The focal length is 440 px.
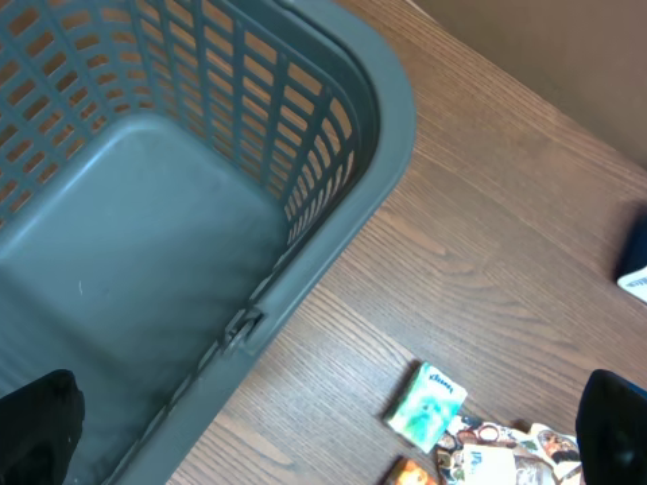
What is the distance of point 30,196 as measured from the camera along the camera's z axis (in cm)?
41.0

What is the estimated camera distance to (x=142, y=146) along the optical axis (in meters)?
0.459

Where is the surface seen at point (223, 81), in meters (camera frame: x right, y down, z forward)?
(-0.082, -0.131, 0.354)

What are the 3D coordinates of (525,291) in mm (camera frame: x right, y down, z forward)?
(234, 57, 518)

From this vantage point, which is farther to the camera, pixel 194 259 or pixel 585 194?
pixel 585 194

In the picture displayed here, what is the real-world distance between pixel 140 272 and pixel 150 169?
0.111m

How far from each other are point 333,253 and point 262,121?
183 millimetres

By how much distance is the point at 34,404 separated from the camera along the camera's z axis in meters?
0.078

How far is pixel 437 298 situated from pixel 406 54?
31.5cm

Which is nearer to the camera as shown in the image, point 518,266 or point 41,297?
point 41,297

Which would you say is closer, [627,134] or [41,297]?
[41,297]

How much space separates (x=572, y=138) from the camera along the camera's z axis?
1.889ft

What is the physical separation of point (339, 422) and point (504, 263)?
0.264 meters

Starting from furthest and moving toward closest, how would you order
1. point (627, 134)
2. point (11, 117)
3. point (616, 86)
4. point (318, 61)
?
point (627, 134), point (616, 86), point (11, 117), point (318, 61)

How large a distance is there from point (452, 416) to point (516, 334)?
127 mm

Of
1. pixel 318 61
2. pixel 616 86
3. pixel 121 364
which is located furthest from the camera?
pixel 616 86

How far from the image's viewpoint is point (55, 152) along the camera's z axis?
1.333 feet

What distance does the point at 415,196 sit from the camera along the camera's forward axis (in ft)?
1.725

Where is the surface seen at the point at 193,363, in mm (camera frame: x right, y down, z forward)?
(-127, 117, 419)

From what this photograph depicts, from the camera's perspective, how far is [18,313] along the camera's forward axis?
406 millimetres

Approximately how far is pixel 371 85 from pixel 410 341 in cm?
32.9

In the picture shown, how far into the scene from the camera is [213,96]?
0.363m

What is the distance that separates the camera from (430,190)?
53.1 centimetres
